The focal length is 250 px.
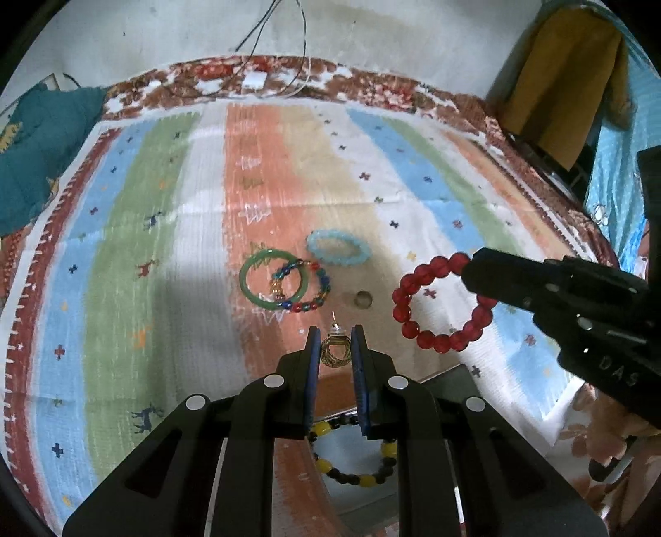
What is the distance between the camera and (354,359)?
0.096 m

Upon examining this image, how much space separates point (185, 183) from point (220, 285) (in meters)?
0.194

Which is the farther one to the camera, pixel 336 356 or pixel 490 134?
pixel 490 134

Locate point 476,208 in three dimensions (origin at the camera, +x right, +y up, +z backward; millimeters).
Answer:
(292, 133, -457)

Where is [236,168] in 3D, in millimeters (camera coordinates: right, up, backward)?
(-157, 166, -358)

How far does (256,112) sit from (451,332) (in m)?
0.586

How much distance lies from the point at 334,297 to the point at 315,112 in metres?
0.516

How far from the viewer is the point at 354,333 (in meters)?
0.111

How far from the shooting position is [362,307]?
10.62 inches

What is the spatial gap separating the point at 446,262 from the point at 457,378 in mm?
109

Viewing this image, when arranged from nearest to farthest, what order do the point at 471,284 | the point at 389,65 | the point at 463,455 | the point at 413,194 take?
1. the point at 463,455
2. the point at 471,284
3. the point at 413,194
4. the point at 389,65

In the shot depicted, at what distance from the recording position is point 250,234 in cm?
29.2

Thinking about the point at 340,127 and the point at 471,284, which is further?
the point at 340,127

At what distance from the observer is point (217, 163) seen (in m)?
0.358

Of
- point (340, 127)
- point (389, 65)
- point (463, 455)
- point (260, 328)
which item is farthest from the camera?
point (389, 65)

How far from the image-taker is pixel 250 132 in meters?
0.432

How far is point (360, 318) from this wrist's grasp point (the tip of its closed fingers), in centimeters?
13.5

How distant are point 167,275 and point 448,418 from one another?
27.8cm

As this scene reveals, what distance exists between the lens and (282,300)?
0.252m

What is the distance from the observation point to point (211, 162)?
0.356m

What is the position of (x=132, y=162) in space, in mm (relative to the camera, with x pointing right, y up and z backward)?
(-372, 202, -322)

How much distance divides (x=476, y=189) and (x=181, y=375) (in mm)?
647

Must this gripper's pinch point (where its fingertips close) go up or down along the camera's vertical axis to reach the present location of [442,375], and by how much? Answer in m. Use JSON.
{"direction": "down", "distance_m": 0.045}

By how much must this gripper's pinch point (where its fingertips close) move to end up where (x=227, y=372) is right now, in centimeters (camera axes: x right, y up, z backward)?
(-9.5, -5.3, -6.6)

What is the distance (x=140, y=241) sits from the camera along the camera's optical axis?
246 millimetres

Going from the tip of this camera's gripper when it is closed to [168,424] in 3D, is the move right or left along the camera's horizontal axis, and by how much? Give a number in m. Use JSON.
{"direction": "left", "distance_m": 0.047}
